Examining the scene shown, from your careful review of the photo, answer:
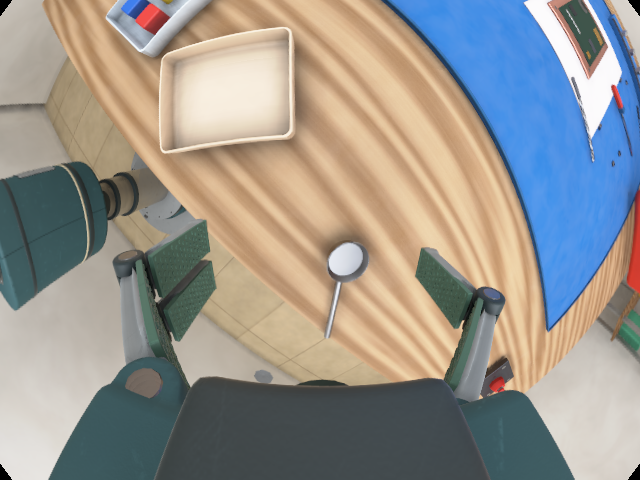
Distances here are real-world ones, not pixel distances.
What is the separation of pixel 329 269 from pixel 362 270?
0.044 metres

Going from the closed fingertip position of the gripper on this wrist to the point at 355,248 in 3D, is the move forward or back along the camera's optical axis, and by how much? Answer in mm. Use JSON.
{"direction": "forward", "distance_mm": 115}

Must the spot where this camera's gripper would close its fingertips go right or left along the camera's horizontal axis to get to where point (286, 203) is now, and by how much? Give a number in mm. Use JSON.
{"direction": "left", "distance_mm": 37}

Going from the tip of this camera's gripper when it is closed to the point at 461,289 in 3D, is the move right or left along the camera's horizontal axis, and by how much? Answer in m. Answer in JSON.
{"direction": "right", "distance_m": 0.085}

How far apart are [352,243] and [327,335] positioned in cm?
15.6

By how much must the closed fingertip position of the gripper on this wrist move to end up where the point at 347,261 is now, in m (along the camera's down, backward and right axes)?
(0.012, -0.119, 0.038)

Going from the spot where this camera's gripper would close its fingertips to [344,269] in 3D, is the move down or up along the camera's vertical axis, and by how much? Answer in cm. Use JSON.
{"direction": "down", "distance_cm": 2.2}

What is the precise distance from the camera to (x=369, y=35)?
203mm

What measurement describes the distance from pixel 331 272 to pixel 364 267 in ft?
0.142

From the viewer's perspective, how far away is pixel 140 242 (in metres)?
1.103

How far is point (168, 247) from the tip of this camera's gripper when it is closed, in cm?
10.3

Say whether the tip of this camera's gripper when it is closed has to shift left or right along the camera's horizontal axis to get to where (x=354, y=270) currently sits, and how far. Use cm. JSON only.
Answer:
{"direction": "right", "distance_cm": 4.9}

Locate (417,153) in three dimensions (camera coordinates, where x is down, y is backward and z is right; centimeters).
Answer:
(-10.6, -25.7, 11.9)

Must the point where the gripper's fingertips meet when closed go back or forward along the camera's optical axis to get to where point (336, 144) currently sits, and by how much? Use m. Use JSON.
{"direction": "forward", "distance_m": 0.080}

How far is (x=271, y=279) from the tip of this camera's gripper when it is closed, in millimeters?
159

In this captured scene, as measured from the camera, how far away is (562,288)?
1.111 ft

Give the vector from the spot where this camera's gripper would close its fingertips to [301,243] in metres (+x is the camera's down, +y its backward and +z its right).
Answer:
(-0.011, -0.123, -0.020)

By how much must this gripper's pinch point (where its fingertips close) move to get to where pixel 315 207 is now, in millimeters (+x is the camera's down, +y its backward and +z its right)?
(-54, -106, -2)

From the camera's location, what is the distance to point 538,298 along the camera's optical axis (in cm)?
35.1

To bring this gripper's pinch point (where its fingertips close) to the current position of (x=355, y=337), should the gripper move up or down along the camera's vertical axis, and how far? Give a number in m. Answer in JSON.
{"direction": "down", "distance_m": 0.143}
